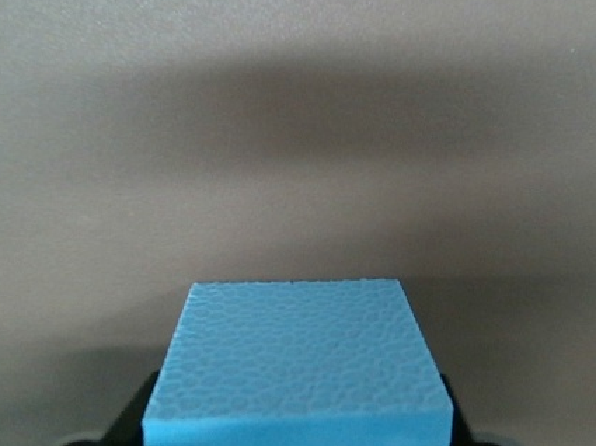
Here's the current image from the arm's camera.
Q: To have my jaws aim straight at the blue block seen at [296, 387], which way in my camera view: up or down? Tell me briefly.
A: Should be up.
